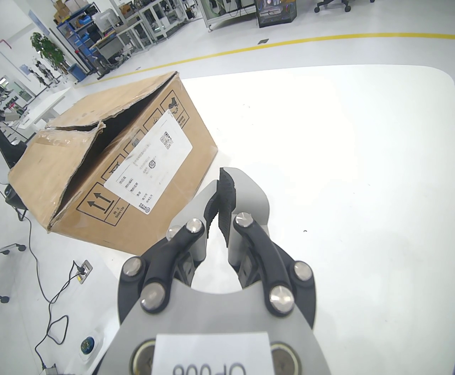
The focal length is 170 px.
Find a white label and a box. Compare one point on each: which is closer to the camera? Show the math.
White label: pixel (143, 176), depth ≈ 21.6 cm
Box: pixel (62, 173), depth ≈ 17.0 cm
Compare the depths: 17.0 < 21.6
Closer to the camera: box
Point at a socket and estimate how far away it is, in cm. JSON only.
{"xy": [86, 265], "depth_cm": 110.4}
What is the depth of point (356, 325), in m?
0.15
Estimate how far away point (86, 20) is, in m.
3.99
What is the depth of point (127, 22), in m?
3.79
